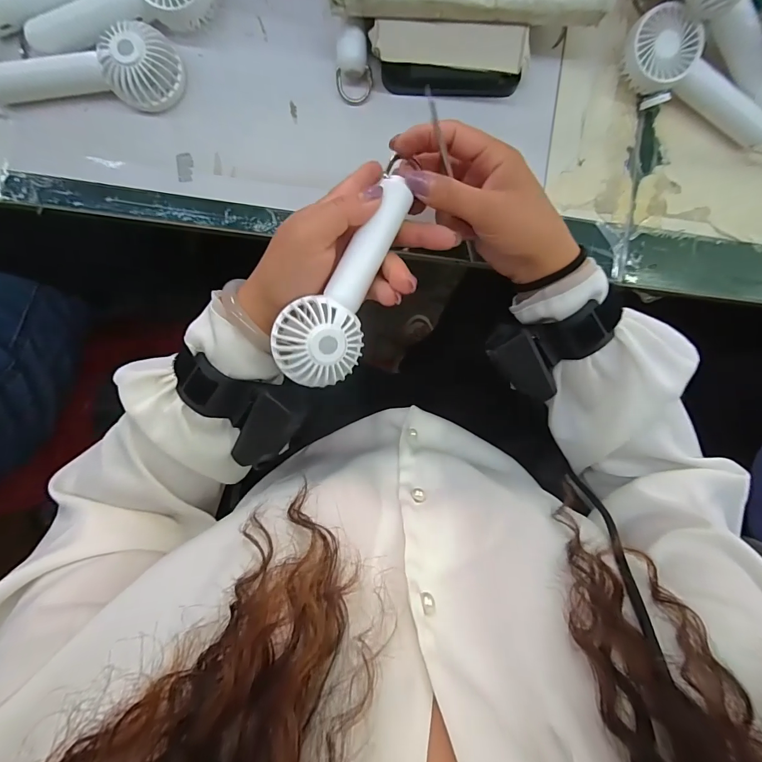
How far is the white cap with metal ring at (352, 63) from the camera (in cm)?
31.4
